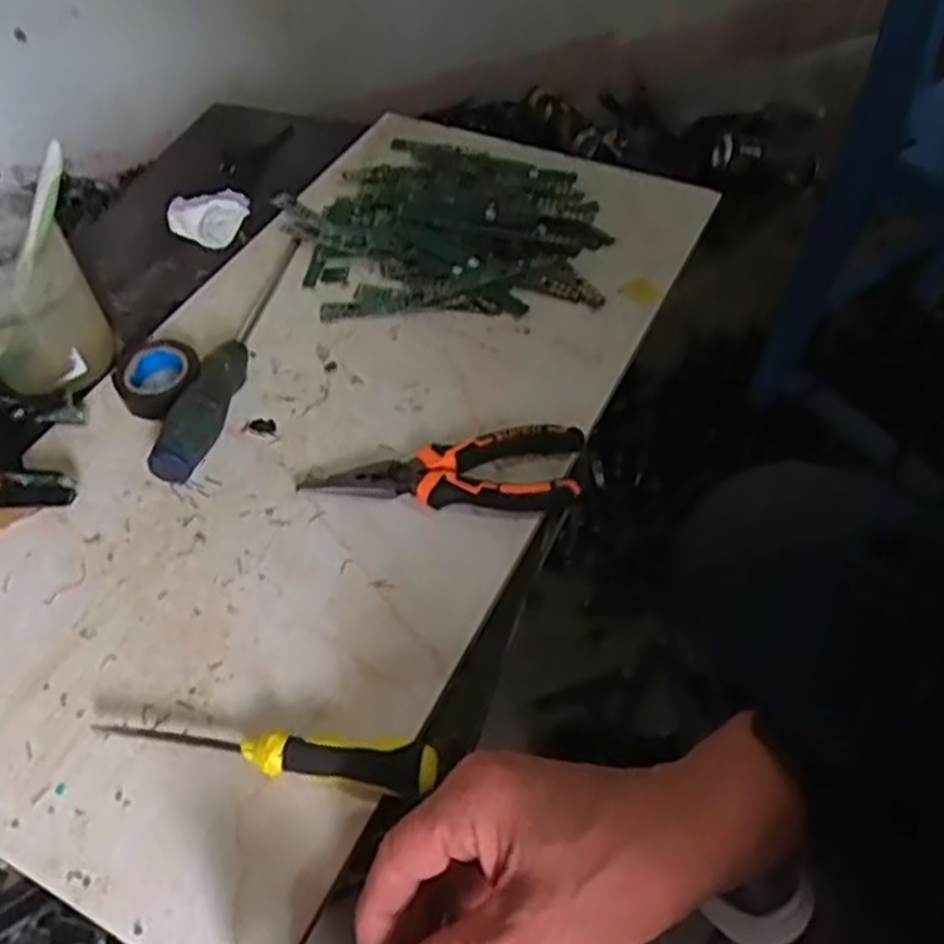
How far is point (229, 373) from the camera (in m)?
0.53
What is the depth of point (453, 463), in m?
0.47
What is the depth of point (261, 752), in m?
0.37
